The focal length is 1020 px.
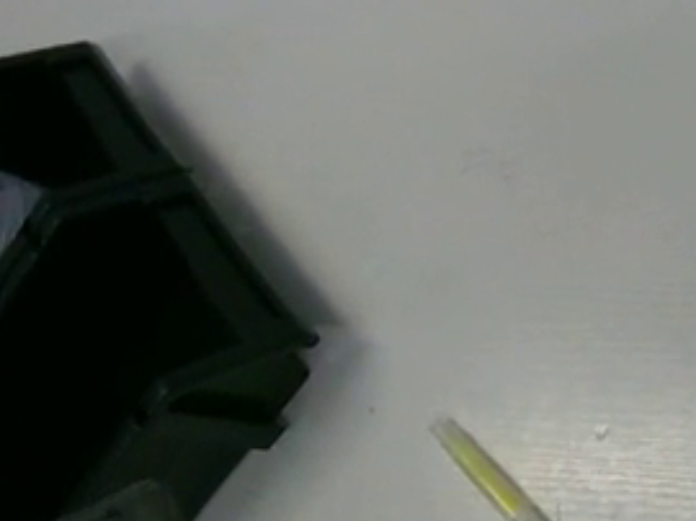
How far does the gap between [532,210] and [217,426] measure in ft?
0.51

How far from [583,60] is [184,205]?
0.633 ft

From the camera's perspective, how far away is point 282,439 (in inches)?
18.04

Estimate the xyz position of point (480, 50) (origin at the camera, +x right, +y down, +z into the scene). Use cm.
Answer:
(5.7, -8.8, 43.8)

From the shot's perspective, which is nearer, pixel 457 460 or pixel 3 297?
pixel 457 460

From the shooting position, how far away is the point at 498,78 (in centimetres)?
42.8

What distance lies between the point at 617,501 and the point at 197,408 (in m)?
0.17

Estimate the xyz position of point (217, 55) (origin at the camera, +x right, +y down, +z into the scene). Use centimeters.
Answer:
(-6.4, -10.3, 54.9)

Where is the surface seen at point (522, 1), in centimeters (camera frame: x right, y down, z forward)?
(7.3, -10.7, 43.0)

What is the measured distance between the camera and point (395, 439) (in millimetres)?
418

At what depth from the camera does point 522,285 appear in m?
0.40

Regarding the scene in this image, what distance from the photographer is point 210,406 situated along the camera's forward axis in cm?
42.1

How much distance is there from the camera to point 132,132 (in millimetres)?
520

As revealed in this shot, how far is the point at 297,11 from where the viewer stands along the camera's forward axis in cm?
51.8

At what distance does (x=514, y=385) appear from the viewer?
0.39 metres

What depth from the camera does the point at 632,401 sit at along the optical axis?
13.89 inches

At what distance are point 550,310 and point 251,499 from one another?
169 mm

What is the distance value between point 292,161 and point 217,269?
0.07 m

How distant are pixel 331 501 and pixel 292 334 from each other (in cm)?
7.5
